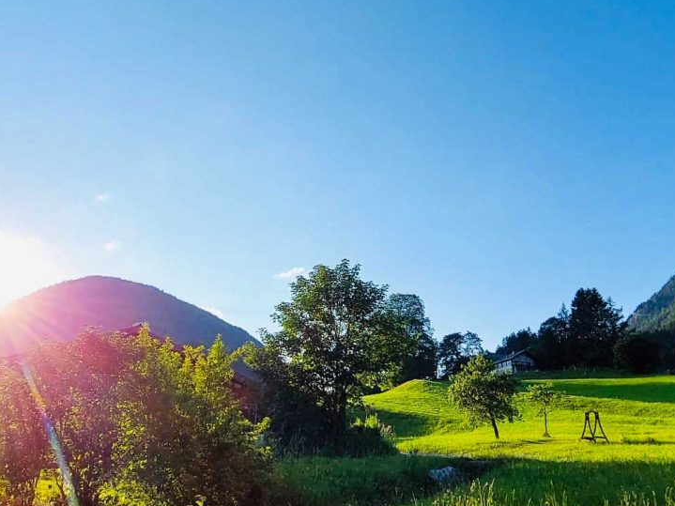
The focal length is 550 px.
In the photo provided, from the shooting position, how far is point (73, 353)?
10154 mm

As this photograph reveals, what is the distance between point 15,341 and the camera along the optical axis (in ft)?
90.1

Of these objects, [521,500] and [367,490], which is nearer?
[521,500]

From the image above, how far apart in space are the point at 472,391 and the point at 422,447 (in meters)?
4.16

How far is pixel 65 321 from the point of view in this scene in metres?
68.4

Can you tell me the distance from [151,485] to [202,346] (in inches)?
135

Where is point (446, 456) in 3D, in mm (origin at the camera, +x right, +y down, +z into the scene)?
(3694, 6836, 18925)

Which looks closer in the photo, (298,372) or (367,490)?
(367,490)

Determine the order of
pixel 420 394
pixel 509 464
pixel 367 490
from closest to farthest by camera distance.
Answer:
pixel 367 490
pixel 509 464
pixel 420 394

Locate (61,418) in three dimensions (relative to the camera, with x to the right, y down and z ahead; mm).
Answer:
(-4970, 2934, 10070)

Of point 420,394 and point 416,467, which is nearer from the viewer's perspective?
point 416,467

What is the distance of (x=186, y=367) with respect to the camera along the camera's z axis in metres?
10.5

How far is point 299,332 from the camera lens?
28065 mm

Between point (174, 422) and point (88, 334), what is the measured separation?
7.88ft

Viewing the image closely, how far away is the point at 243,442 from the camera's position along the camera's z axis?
1058cm

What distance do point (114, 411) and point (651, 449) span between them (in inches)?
752

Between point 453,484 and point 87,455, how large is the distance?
31.8 feet

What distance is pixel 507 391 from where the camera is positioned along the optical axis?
31.5 m

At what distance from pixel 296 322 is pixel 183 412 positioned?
18722mm

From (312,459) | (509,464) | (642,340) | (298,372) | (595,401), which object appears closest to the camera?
(509,464)

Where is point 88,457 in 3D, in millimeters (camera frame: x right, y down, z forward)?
(-4487, 3649, 10121)

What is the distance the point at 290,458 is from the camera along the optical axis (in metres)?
20.6

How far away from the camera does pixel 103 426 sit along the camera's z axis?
32.5 feet
